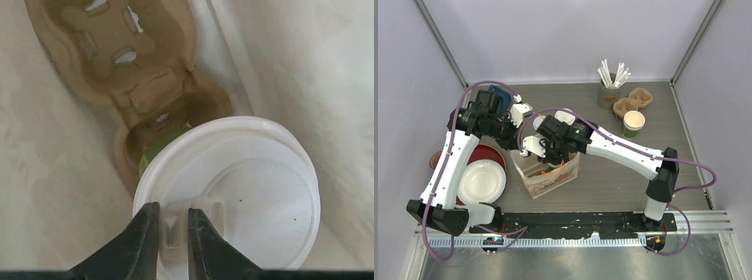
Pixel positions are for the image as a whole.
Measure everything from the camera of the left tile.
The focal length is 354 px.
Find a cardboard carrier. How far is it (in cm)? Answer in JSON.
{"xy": [106, 19], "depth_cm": 26.2}
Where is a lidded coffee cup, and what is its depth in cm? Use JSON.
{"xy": [254, 193], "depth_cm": 15.4}
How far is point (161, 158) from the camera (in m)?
0.15
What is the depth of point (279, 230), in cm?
16.1
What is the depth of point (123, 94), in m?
0.25
